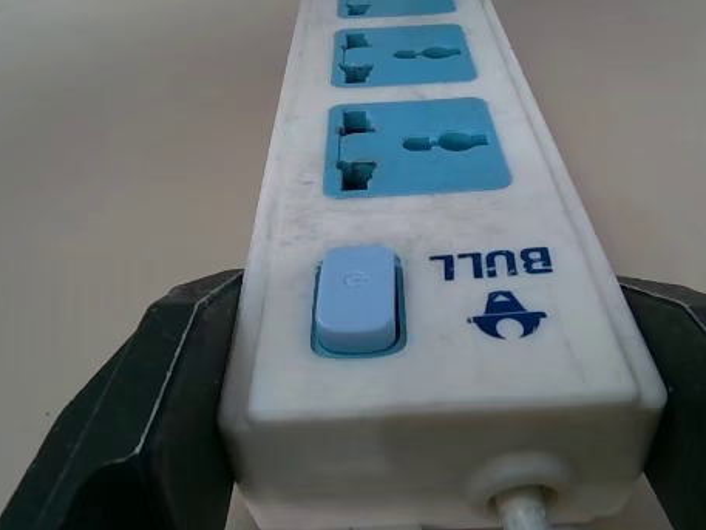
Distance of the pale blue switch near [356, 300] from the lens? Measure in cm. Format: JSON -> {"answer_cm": 7.9}
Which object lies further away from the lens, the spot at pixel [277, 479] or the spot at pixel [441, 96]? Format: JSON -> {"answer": "spot at pixel [441, 96]"}
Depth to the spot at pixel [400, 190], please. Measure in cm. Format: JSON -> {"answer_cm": 10.1}
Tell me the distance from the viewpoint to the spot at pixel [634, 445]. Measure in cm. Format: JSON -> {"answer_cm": 7.4}
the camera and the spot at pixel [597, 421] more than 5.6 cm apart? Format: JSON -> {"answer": true}
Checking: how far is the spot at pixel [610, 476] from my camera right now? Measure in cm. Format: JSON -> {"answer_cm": 7.8}
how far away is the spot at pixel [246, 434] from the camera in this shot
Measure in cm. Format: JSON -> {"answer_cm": 7.3}
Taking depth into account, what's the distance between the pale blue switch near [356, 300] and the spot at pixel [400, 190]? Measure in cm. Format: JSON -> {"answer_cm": 2.8}
